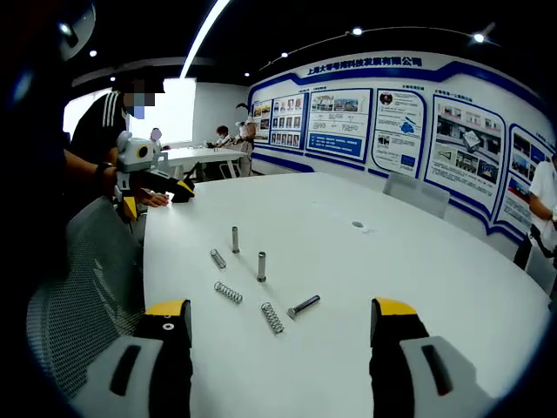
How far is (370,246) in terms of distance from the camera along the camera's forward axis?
444 millimetres

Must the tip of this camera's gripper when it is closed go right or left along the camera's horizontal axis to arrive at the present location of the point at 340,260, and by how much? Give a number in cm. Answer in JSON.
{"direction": "right", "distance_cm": 12.7}

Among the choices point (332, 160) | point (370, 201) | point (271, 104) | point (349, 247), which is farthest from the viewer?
point (271, 104)

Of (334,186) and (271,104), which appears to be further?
(271,104)

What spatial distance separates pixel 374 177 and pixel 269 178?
5.619 ft

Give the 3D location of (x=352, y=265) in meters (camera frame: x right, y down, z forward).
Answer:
(0.154, 0.111, 0.371)

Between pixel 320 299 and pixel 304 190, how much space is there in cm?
64.6

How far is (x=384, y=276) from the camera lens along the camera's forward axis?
1.098ft

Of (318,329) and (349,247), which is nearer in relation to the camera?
(318,329)

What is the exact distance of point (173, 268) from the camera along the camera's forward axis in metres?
0.307

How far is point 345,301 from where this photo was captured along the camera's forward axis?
27.5 cm

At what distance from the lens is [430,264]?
0.367 m

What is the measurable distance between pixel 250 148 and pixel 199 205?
7.635 ft

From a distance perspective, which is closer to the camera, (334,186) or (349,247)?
(349,247)

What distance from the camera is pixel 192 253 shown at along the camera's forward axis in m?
0.360

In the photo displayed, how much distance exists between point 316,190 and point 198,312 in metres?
0.772

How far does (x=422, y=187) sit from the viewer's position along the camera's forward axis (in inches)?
32.15

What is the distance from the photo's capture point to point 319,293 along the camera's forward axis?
11.59 inches

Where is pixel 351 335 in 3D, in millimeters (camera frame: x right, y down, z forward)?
(102, 177, 212)

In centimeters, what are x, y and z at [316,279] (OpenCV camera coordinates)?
(6.5, 12.2, 32.8)

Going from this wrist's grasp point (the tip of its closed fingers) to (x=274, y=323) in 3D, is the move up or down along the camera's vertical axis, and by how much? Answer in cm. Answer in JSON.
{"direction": "down", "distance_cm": 9.5}

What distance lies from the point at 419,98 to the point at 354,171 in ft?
4.540

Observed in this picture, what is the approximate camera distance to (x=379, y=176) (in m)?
2.084

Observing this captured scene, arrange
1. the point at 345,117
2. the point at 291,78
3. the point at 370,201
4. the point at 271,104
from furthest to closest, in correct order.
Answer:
the point at 271,104
the point at 291,78
the point at 345,117
the point at 370,201

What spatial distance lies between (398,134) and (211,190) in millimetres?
2114

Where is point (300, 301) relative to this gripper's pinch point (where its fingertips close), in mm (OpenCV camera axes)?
(27, 81, 150)

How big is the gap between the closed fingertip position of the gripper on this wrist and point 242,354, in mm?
139
